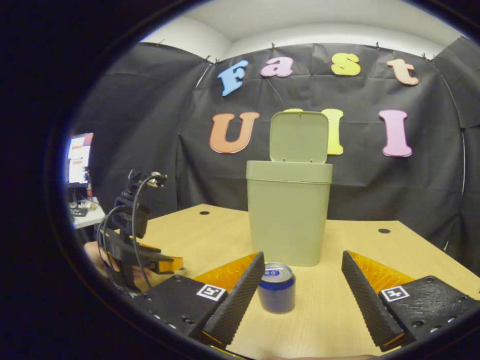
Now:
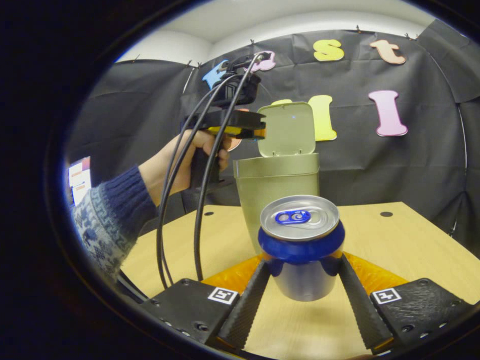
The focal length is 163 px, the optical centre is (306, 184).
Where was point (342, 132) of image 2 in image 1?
[348, 148]
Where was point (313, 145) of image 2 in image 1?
[325, 156]
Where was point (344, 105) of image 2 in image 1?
[354, 121]
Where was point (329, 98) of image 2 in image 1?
[340, 113]
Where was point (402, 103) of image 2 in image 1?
[410, 124]
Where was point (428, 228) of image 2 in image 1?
[423, 245]
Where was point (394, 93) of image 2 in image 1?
[404, 114]
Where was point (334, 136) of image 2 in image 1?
[340, 151]
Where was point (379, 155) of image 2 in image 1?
[381, 174]
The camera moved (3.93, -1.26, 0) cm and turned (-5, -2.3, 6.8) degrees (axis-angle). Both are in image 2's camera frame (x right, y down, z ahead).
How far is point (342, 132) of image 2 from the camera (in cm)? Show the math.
Match in image 1: (348, 148)
Lens distortion: too large to triangulate
Depth: about 76.8 cm
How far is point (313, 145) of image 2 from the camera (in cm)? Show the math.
Match in image 1: (325, 156)
Lens distortion: too large to triangulate
Depth: about 49.0 cm
